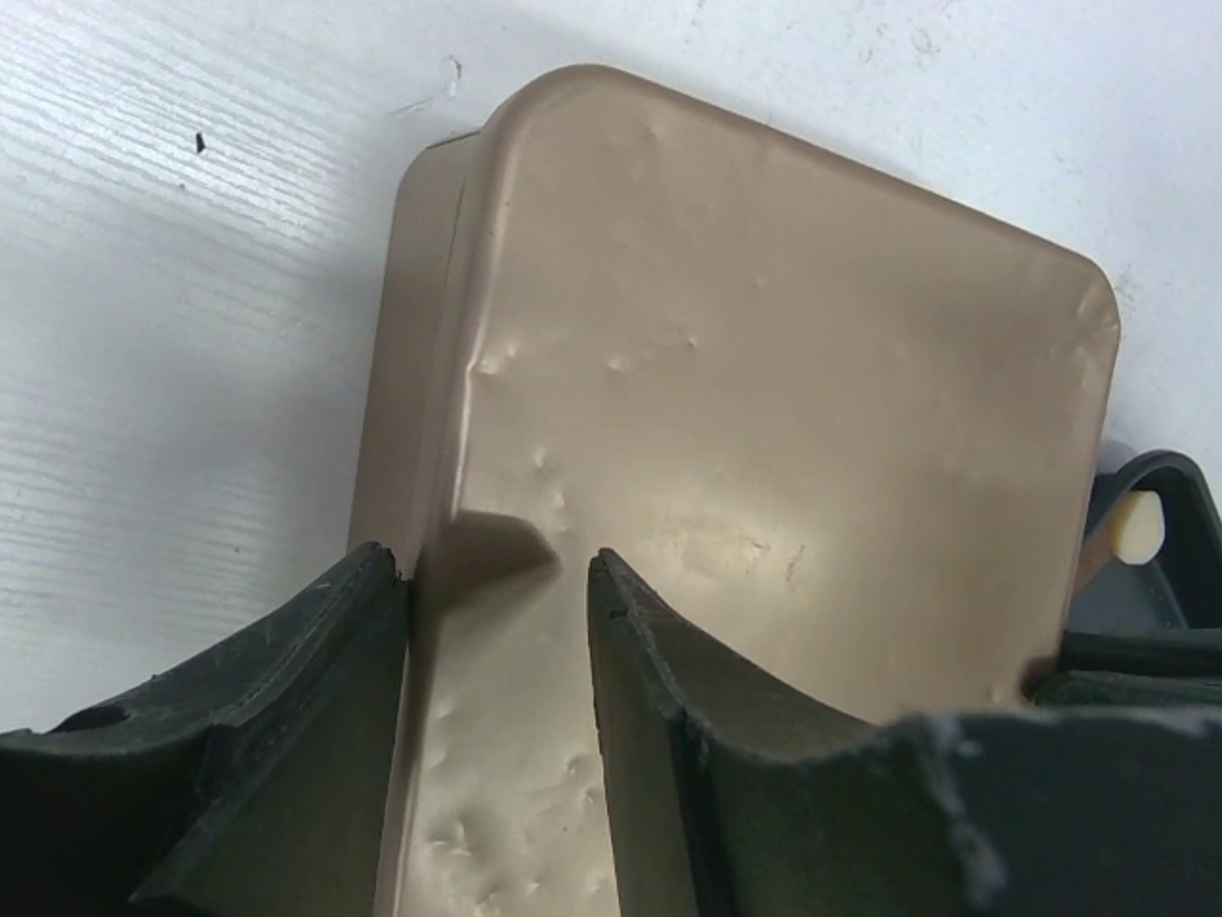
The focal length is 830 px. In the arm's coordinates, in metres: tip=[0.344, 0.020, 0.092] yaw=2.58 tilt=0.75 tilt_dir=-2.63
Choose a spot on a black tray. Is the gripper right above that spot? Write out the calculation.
Black tray: at (1179, 593)
Spot straight below the gripper: (490, 562)
Error right in the image ≈ 0.378 m
Error up in the image ≈ -0.097 m
Image right, in the arm's axes = (cos(yaw), sin(yaw)) = (cos(2.58), sin(2.58)) = (-0.846, 0.533)
Image up, in the arm's axes = (-sin(yaw), cos(yaw)) = (-0.533, -0.846)
Move = error right × image right + error up × image up = 0.378 × (-0.846, 0.533) + (-0.097) × (-0.533, -0.846) = (-0.268, 0.284) m
Goal = tip + move = (0.344, 0.020) + (-0.268, 0.284) = (0.076, 0.304) m
Length of the move = √((-0.268)² + 0.284²) = 0.390 m
Lined up (within 0.02 m)? 0.390 ≥ 0.02, so no
